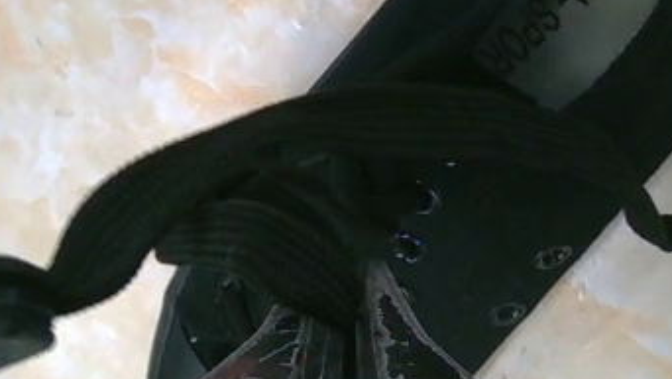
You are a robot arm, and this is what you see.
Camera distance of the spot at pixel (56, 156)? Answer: 0.325 metres
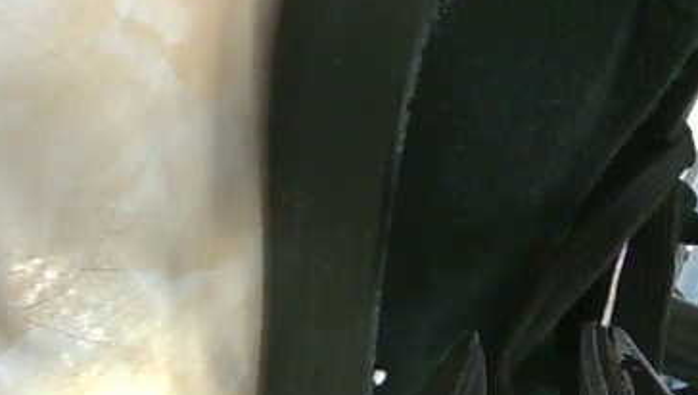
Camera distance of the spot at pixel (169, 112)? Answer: 0.142 metres
